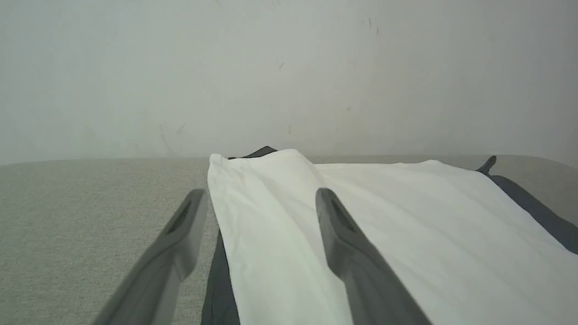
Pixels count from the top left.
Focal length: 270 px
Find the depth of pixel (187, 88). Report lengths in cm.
50.4 cm or so.
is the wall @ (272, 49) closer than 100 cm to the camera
yes
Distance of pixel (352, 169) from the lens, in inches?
Pixel (352, 169) sits about 15.2 in away.
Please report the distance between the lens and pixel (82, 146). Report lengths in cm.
Roughly 51.9 cm from the viewpoint.
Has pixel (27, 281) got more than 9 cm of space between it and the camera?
yes
